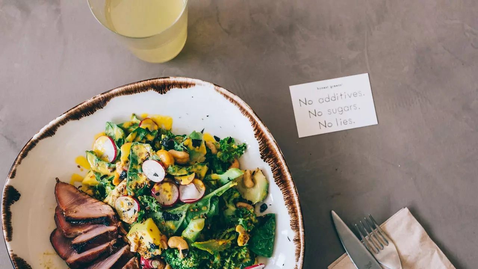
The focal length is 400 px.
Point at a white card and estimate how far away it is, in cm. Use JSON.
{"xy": [334, 105], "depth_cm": 45.1}
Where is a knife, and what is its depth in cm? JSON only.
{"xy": [354, 246], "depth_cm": 41.3}
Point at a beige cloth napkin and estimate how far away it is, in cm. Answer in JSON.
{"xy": [406, 245], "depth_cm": 42.4}
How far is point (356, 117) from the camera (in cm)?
45.2
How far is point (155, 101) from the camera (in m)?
0.396
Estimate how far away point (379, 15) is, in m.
0.472
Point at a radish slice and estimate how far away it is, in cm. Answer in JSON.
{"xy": [127, 209], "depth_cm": 36.3}
